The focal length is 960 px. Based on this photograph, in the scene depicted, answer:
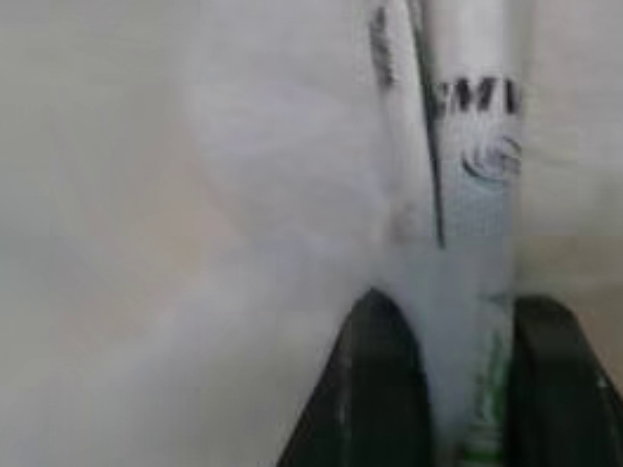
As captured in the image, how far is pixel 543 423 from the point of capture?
74 millimetres

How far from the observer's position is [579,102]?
0.109m

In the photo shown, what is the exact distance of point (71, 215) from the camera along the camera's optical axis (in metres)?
0.142

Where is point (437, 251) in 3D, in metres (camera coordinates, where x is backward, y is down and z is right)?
(-0.083, 0.001, 0.011)

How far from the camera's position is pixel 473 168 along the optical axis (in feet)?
0.274

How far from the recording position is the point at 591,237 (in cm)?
10.7

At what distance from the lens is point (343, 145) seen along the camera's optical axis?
0.352 ft

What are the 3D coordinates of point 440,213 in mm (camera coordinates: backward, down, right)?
(-84, -2, 11)

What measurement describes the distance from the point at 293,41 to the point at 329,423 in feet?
0.183

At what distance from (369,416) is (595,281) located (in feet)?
0.152

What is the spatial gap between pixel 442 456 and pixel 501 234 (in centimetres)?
1.9

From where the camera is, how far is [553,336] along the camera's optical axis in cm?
8.2

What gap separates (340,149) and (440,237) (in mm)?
27

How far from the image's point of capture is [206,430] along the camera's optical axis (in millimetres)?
115

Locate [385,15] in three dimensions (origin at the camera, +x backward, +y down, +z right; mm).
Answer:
(-93, -21, 7)

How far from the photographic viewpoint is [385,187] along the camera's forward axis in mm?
100

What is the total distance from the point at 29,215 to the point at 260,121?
50 mm
